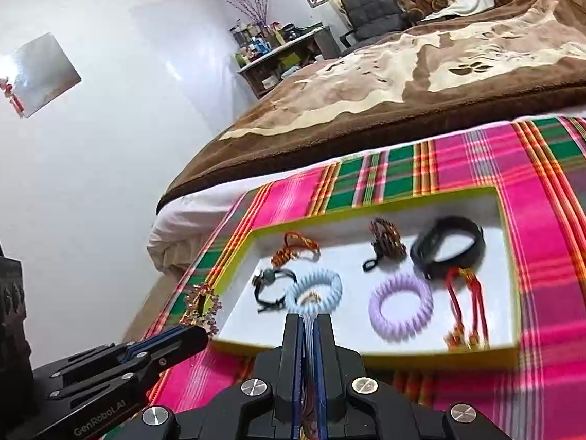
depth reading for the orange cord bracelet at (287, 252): 35.3 centimeters
